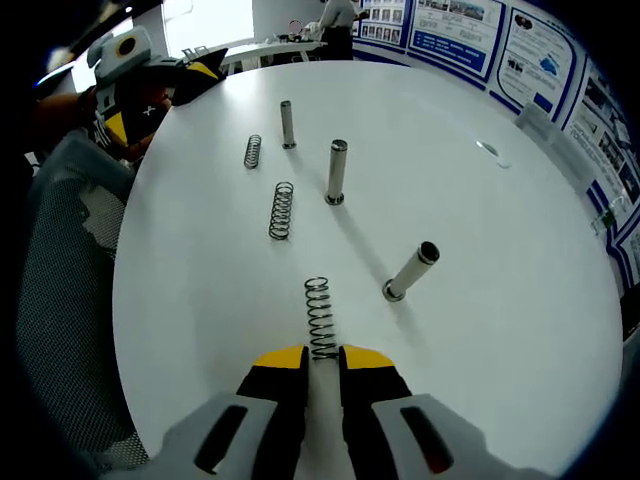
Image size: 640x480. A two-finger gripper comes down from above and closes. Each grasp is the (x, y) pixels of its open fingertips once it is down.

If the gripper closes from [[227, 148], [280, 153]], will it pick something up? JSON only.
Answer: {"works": false, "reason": "blocked"}

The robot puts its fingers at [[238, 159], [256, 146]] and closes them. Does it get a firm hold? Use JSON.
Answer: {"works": false, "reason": "slips"}

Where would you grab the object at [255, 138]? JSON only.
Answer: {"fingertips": [[237, 151], [259, 150]]}

